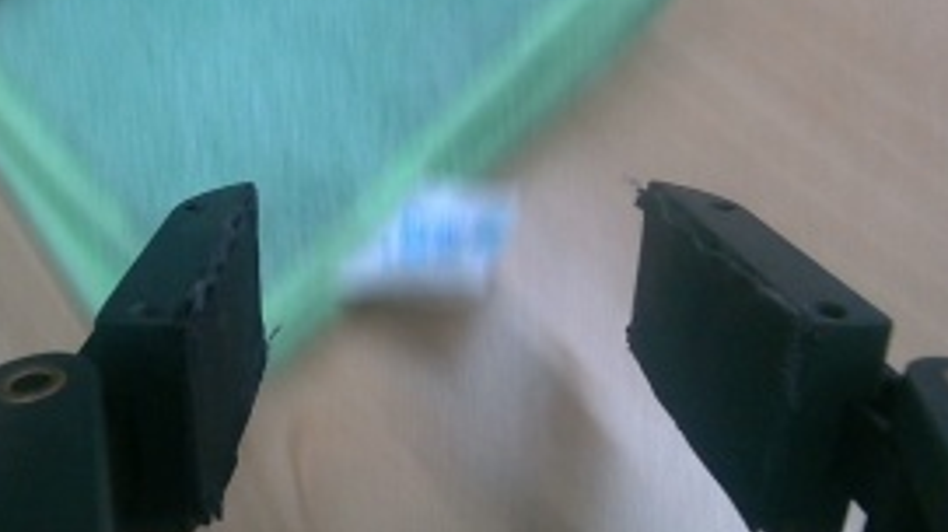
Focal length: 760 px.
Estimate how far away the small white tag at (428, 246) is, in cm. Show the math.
Real size: about 2.1 cm
Edge pixels: (428, 187), (428, 299)
Apparent size = 299 - 187 = 112 px
Distance = focal length * real size / apparent size = 760 * 2.1 / 112 = 14.2 cm
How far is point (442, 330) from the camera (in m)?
0.137
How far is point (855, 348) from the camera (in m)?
0.067
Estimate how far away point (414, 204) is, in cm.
14.1
